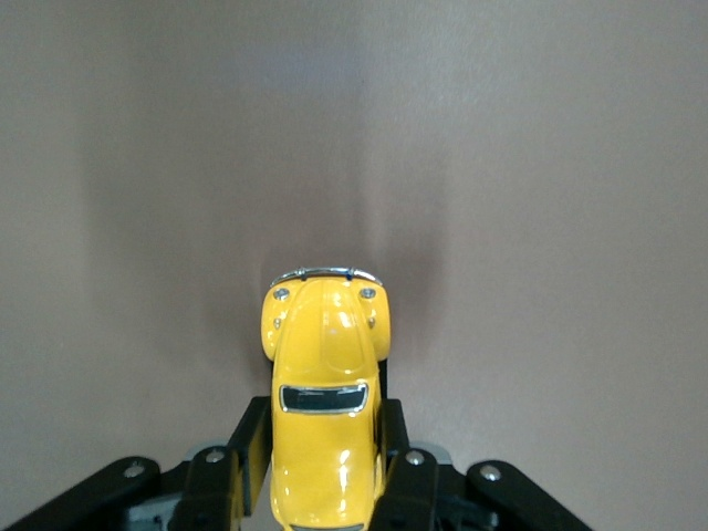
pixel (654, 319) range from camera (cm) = 16.5
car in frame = Y
